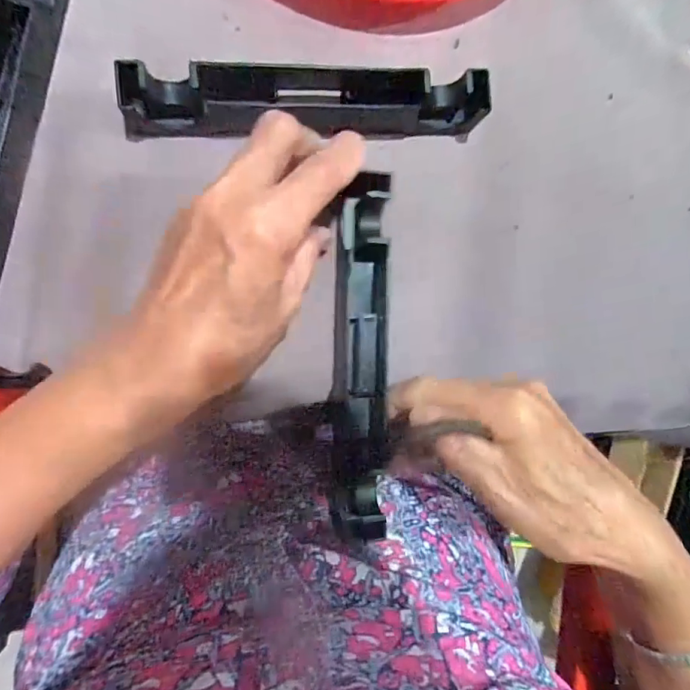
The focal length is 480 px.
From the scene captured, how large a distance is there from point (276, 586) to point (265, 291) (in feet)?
0.461

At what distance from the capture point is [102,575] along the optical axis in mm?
284

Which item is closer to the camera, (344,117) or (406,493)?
(344,117)

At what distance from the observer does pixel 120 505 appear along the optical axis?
0.313 meters

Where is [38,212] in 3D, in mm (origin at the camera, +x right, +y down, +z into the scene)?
(-161, -70, 252)

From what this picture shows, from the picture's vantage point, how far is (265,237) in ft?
0.622

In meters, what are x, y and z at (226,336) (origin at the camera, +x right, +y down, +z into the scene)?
(-0.048, -0.003, 0.194)

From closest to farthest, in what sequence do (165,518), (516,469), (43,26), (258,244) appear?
(258,244) < (516,469) < (43,26) < (165,518)

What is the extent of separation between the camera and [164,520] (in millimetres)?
293

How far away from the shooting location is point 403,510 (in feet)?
0.989

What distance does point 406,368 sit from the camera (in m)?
0.315

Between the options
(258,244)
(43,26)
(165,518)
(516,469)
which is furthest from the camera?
(165,518)

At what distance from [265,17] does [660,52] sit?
0.262 metres

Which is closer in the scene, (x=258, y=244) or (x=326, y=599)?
(x=258, y=244)

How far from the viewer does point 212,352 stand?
0.193m

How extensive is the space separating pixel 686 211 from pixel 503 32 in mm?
172

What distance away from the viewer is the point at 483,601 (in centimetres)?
27.6

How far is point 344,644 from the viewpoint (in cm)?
20.6

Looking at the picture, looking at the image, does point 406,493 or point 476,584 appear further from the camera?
point 406,493

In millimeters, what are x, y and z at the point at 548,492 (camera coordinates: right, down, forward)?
(88, 64, 208)

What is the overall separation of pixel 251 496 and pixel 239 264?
16.5cm

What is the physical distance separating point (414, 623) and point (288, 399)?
0.135 m

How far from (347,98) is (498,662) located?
0.305 meters
